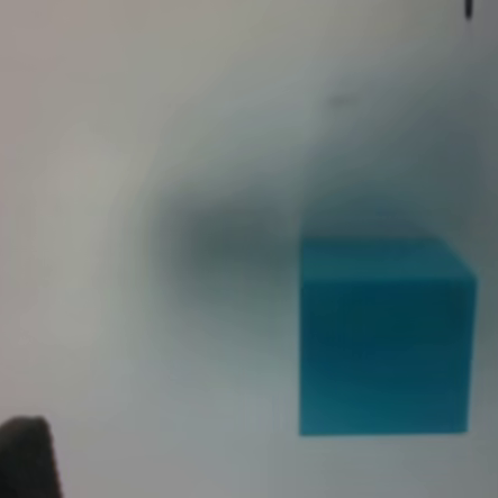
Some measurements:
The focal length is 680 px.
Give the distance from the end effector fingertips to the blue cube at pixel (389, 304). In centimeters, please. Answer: 5.1 centimeters
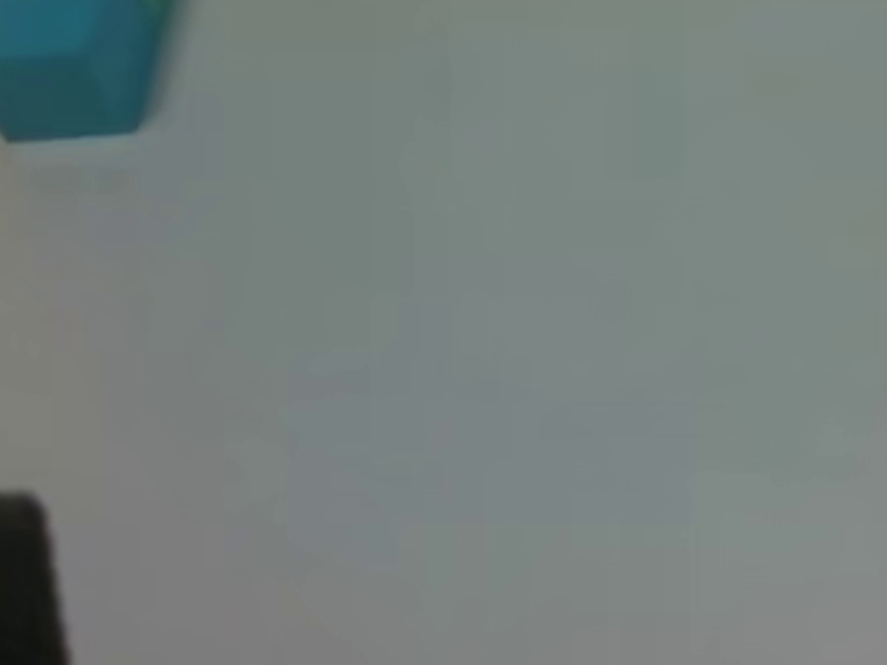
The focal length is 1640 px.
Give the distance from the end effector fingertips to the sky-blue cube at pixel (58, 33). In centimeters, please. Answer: 38.2 centimeters
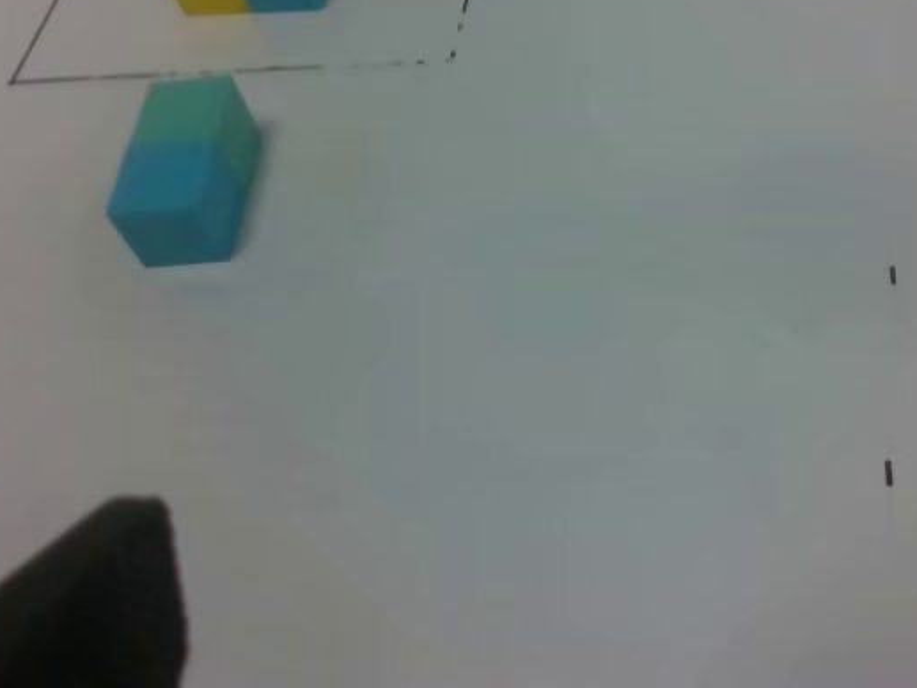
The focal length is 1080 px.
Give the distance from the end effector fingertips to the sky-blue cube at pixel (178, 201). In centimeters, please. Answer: 38.0 centimeters
